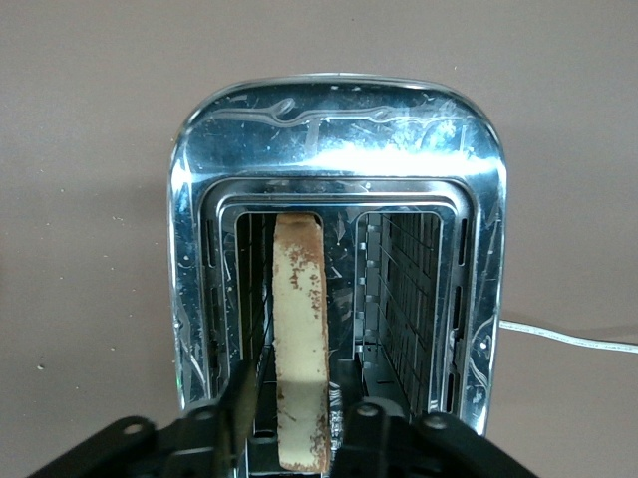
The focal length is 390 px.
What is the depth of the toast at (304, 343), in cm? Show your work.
True size ≈ 1.9 cm
Endpoints: (272, 344), (327, 343)
Size in pixels = √((327 - 272)² + (344 - 343)²) = 55 px
Depth = focal length × true size / size in pixels = 390 × 1.9 / 55 = 13.5 cm
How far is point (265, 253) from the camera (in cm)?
21.1
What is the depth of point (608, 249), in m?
0.357
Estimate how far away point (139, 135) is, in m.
0.328
